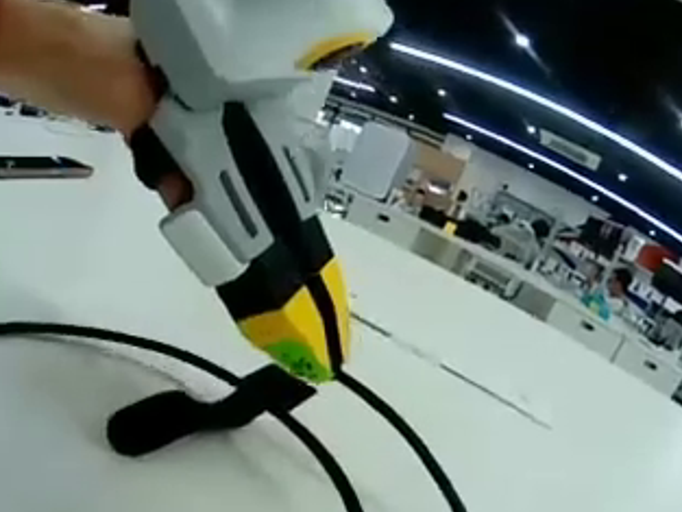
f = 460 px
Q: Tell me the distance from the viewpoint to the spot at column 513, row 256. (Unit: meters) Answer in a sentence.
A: The distance between the lens and the spot at column 513, row 256 is 3.061 m.
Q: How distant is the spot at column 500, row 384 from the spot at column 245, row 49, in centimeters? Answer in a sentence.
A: Between the spot at column 245, row 49 and the spot at column 500, row 384, the distance is 37.8 cm.
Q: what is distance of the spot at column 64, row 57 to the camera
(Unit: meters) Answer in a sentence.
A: The distance between the lens and the spot at column 64, row 57 is 0.127 m.
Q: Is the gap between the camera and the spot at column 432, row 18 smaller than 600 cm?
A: Yes
